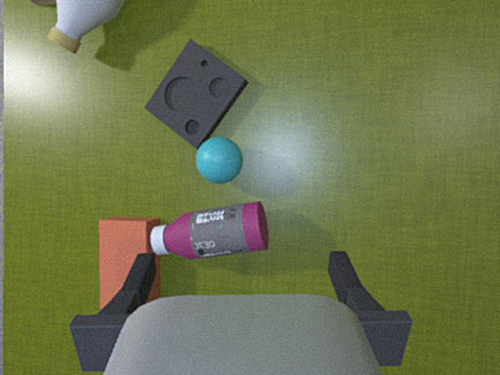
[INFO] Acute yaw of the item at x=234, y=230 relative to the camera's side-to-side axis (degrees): 10 degrees
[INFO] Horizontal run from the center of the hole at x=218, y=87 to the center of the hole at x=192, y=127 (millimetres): 50 millimeters
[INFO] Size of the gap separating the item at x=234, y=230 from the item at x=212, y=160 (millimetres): 23 millimeters
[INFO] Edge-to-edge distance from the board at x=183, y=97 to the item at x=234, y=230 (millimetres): 65 millimeters
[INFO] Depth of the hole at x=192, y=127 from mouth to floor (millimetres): 7 millimeters
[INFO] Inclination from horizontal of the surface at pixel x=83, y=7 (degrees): 52 degrees
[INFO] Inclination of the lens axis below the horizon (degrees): 78 degrees
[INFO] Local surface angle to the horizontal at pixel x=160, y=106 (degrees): 1 degree
